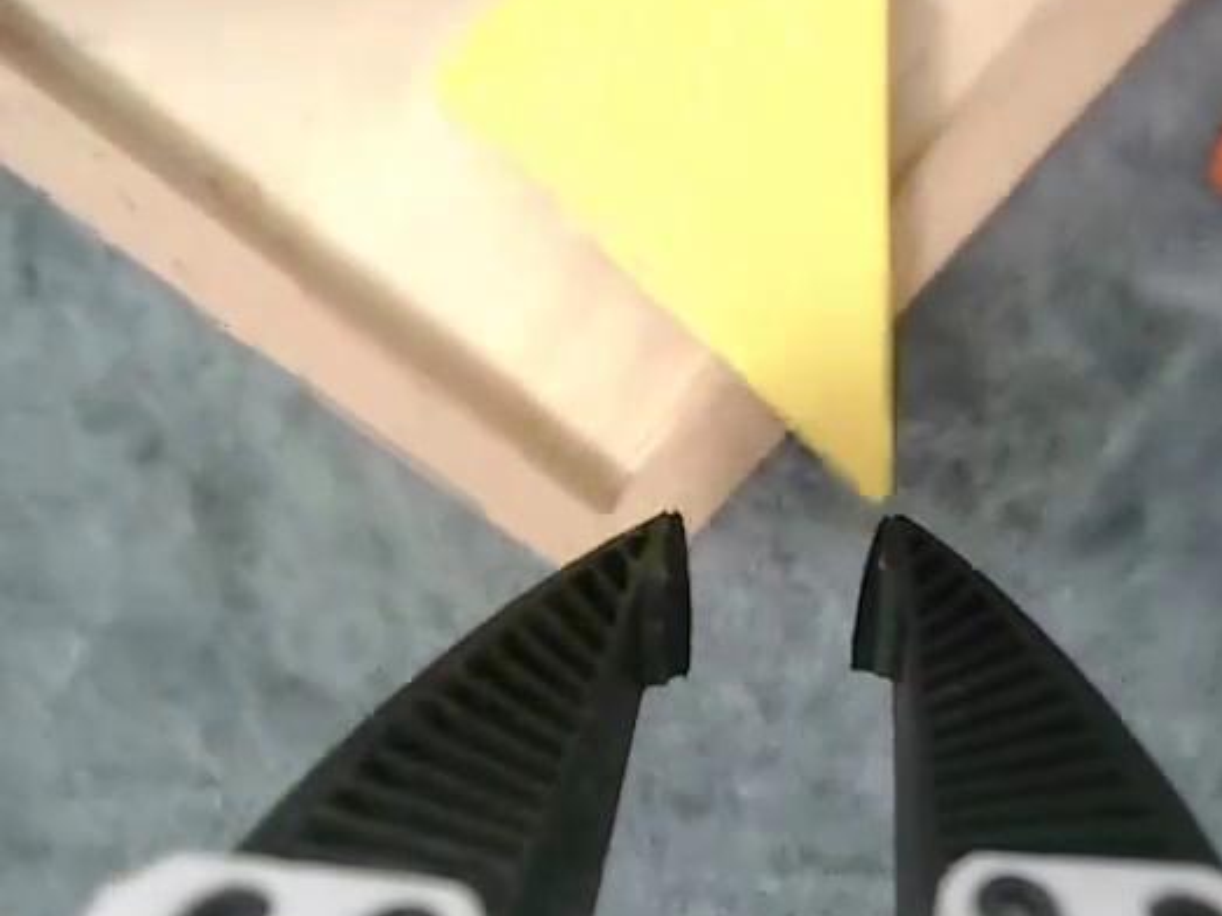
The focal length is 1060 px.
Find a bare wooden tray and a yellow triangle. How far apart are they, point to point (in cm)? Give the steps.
Bare wooden tray: at (220, 96), depth: about 12.6 cm
Yellow triangle: at (678, 66), depth: about 12.4 cm
Offset in the image plane: about 5.4 cm
Depth offset = 12.6 - 12.4 = 0.2 cm
Total distance = sqrt(offset in the image plane^2 + depth offset^2) = sqrt(5.4^2 + 0.2^2) = 5.4 cm
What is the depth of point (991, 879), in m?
0.074
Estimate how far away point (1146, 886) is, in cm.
7.5
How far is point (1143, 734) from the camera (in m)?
0.157
